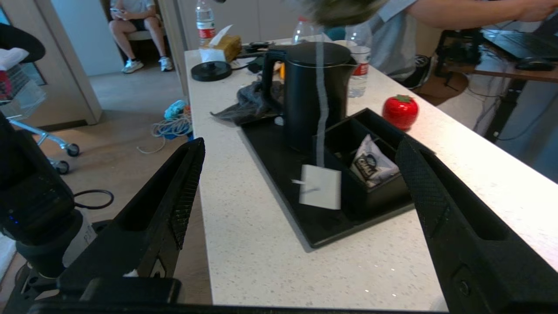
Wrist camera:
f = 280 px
i need the depth for pixel 35,121
228 centimetres
What depth would a depth sensor at the camera report for pixel 472,164?
53 centimetres
In this picture, how far from the camera is pixel 292,168?
54 centimetres
How far into the scene is pixel 107,50, counting from the camera?
318 centimetres
What's the camera depth reading for pixel 55,93?
219 centimetres
Measure the straight-line distance from pixel 178,208 to pixel 107,50.
385 centimetres
is pixel 178,208 further away than 20 centimetres from cam
No
Checking: how far is pixel 472,164 from pixel 51,102?
281 centimetres
